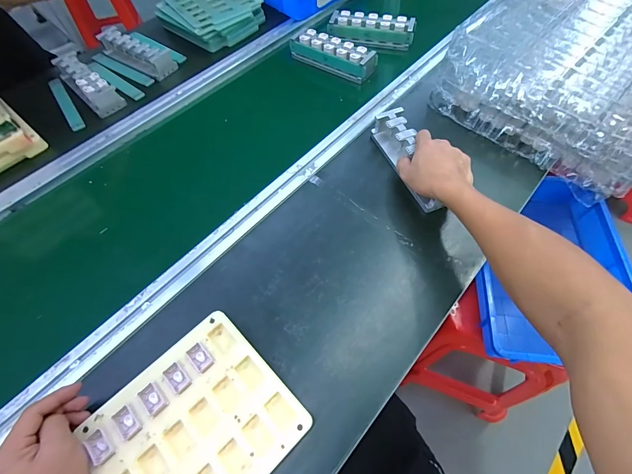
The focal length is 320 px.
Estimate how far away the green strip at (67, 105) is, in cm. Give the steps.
Endpoints: (52, 79), (79, 130)
Actual size ≈ 12.0 cm
Apparent size = sqrt((79 - 52)^2 + (130 - 79)^2) = 58 px
Depth = focal length * actual size / apparent size = 320 * 12.0 / 58 = 66.2 cm
